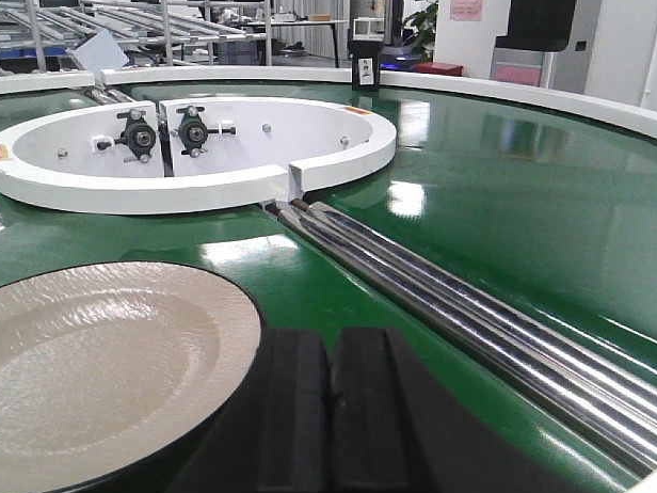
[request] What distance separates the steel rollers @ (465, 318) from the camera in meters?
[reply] 0.45
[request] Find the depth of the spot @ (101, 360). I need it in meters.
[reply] 0.35
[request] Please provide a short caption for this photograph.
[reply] Green conveyor surfaces with metal rollers
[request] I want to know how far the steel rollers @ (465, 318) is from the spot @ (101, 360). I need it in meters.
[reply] 0.28
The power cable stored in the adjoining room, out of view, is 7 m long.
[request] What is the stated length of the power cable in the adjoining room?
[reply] The power cable is stated to be 7 m long.
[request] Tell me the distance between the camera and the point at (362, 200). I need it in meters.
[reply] 0.69
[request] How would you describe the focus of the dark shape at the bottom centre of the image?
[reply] The dark shape at the bottom centre is blurred and lacks clear detail.
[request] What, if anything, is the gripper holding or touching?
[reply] The gripper does not appear to be holding anything.
